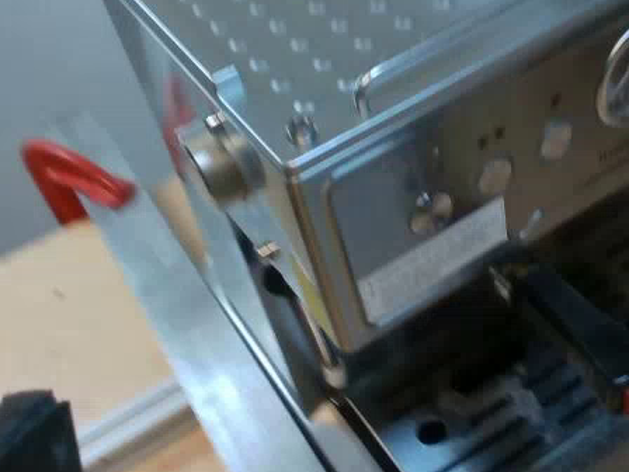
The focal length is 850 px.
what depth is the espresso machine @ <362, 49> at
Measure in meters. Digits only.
0.324
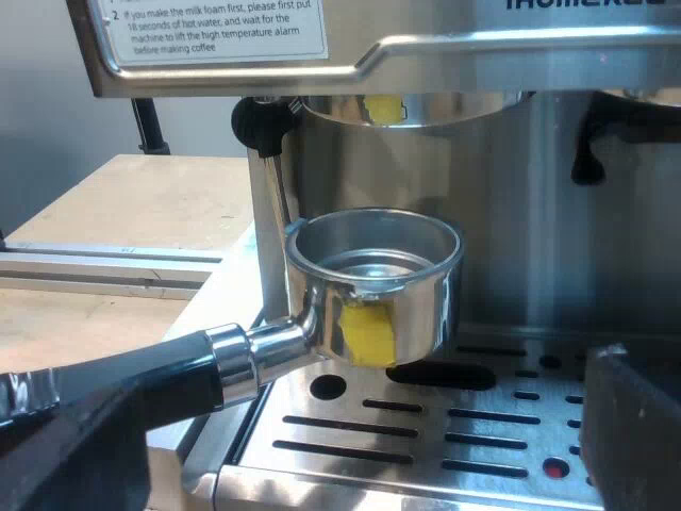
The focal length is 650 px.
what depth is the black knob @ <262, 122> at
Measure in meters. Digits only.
0.318
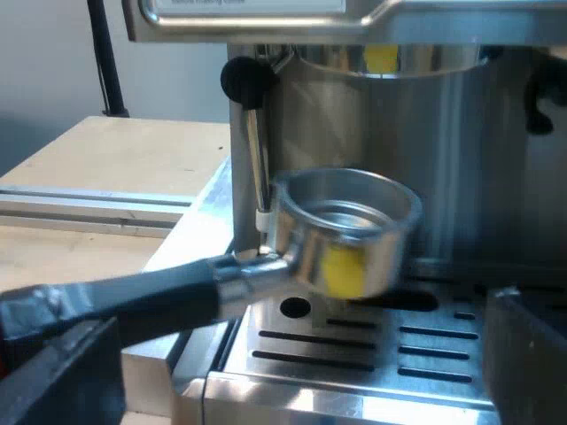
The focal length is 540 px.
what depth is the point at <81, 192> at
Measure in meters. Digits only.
0.526
